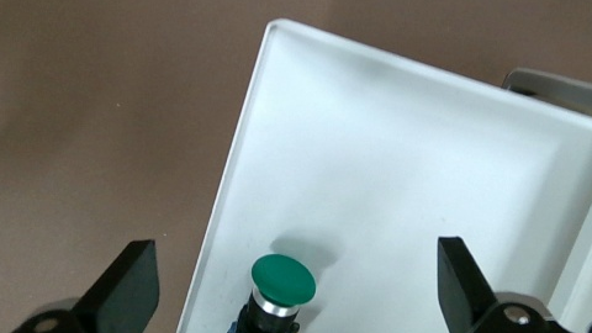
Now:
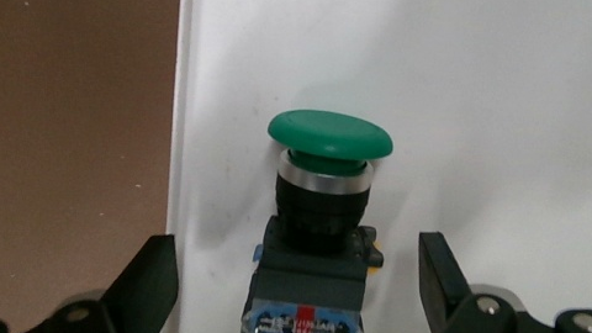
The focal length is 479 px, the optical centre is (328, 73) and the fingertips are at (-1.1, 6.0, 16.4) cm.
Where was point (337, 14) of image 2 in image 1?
[306, 205]
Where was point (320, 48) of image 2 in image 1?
[292, 221]
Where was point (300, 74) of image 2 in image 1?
[277, 232]
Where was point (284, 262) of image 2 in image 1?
out of view
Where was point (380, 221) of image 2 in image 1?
[303, 321]
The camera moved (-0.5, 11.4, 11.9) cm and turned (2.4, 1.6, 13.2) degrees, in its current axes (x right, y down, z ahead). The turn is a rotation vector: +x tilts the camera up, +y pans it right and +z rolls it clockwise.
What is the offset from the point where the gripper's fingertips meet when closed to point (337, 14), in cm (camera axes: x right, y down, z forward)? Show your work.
Same point in image 1: (306, 205)
Lens distortion: small
Corrected for the turn = (306, 205) rotated by (-2.4, -1.6, -13.2) degrees = (326, 230)
Shift in y = 230 - 14 = 216 px
Pixels from centre = 230 - 73 = 157 px
Depth = (focal length * move down - pixels from centre * move ahead) / shift = (479 * 11.4 - 157 * 11.9) / 216 = (5460.6 - 1868.3) / 216 = 3592.3 / 216 = 16.6 cm
Right of the camera = (x - centre x) * depth / focal length = (337 - 328) * 16.6 / 479 = 0.3 cm
Down from the camera = (y - centre y) * depth / focal length = (14 - 73) * 16.6 / 479 = -2.0 cm
From the fingertips = (right, down, depth) - fingertips = (0.3, -2.0, 16.6) - (-1.1, 6.0, 16.4) = (1.4, -8.0, 0.2) cm
Would closing now pinch that exact spot? no
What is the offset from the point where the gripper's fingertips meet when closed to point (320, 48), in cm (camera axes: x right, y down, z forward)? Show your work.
Same point in image 1: (292, 221)
Lens distortion: small
Corrected for the turn = (292, 221) rotated by (-2.4, -1.6, -13.2) degrees = (316, 249)
Shift in y = 249 - 48 = 201 px
Pixels from centre = 249 - 73 = 176 px
Depth = (focal length * move down - pixels from centre * move ahead) / shift = (479 * 11.4 - 176 * 11.9) / 201 = (5460.6 - 2094.4) / 201 = 3366.2 / 201 = 16.7 cm
Right of the camera = (x - centre x) * depth / focal length = (320 - 328) * 16.7 / 479 = -0.3 cm
Down from the camera = (y - centre y) * depth / focal length = (48 - 73) * 16.7 / 479 = -0.9 cm
From the fingertips = (right, down, depth) - fingertips = (-0.3, -0.9, 16.7) - (-1.1, 6.0, 16.4) = (0.8, -6.9, 0.3) cm
Would closing now pinch that exact spot? no
